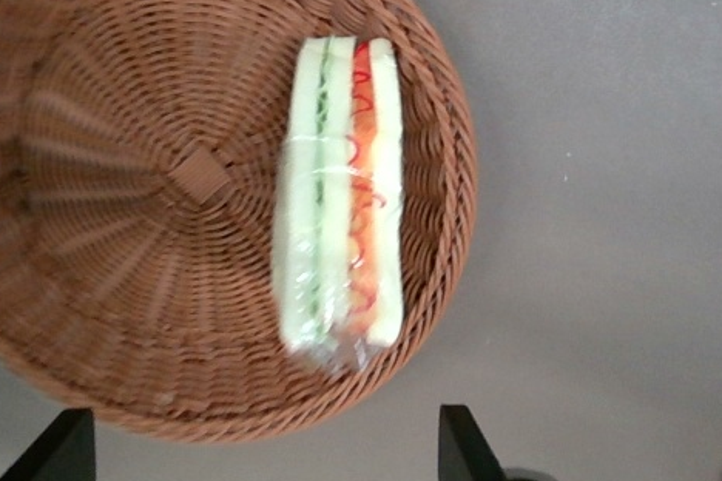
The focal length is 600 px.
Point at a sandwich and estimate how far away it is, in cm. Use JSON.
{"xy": [344, 196], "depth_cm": 25.2}
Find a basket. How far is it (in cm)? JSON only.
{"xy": [102, 187], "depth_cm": 34.3}
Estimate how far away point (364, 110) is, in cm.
26.6
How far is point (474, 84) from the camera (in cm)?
33.6
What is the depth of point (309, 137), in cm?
26.4
